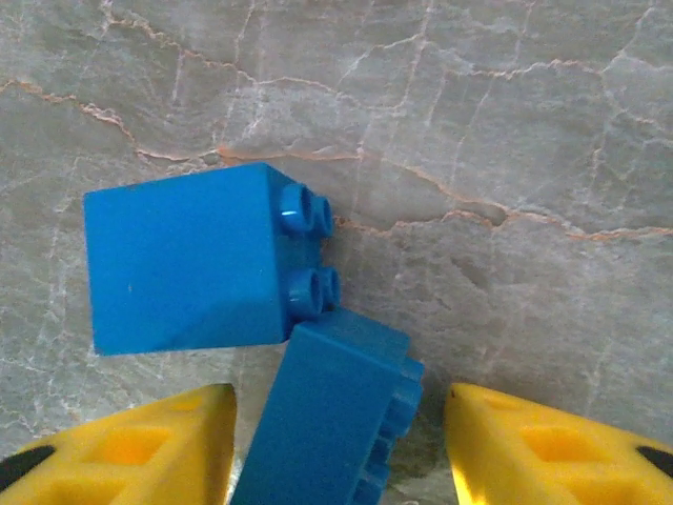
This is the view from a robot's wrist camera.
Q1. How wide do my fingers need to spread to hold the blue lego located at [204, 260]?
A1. roughly 3.1 cm

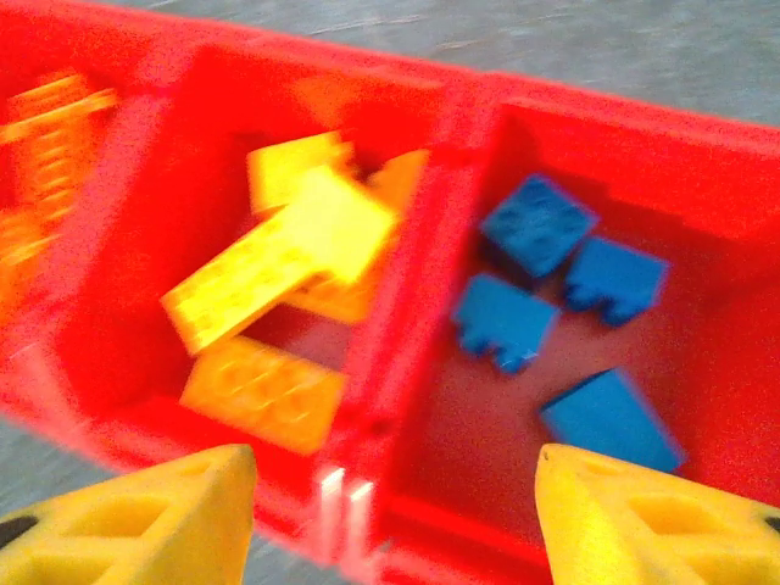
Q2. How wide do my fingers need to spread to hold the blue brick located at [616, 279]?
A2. roughly 3.2 cm

